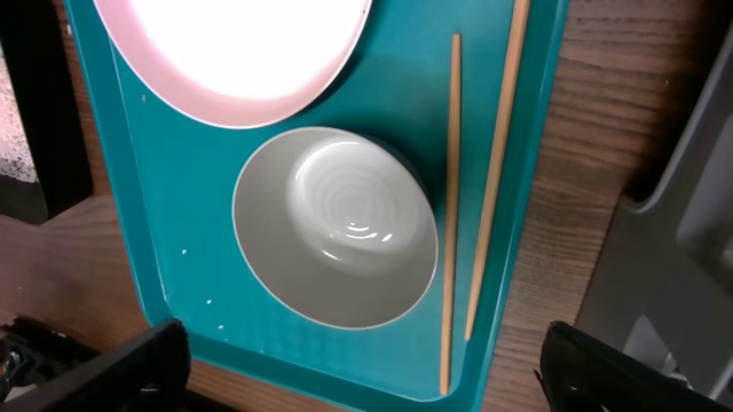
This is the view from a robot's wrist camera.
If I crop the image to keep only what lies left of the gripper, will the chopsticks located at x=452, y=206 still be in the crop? no
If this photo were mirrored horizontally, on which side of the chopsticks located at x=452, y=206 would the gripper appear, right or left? right
